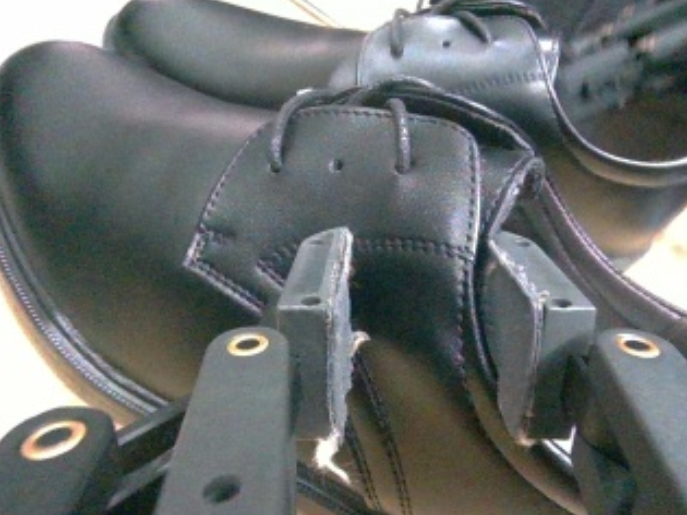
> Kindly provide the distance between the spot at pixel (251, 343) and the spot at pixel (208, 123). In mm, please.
About 111 millimeters.
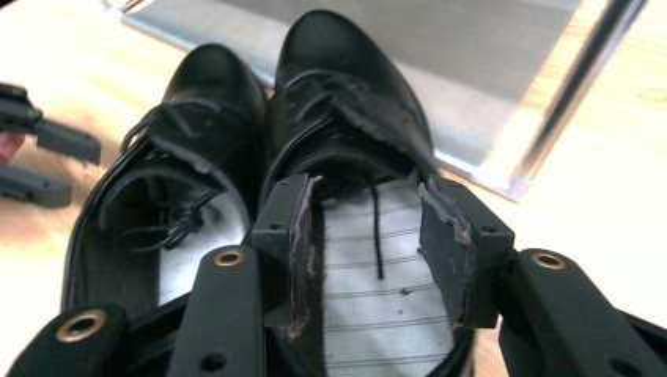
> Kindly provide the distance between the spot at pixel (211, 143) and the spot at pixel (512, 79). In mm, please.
About 252 millimeters.
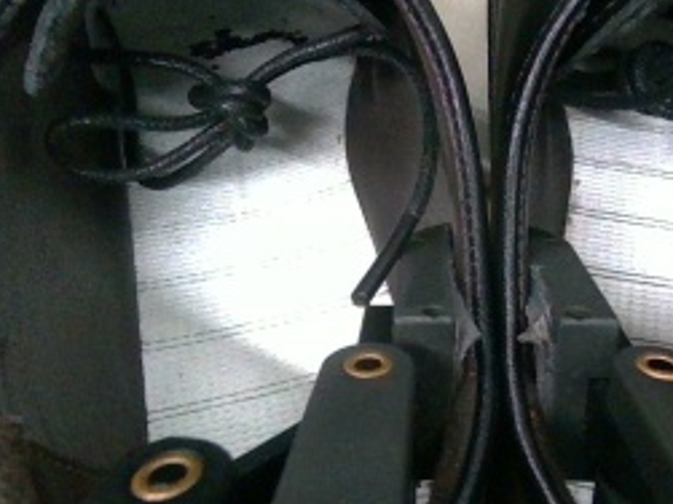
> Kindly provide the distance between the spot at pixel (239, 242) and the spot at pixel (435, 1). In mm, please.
About 123 millimeters.
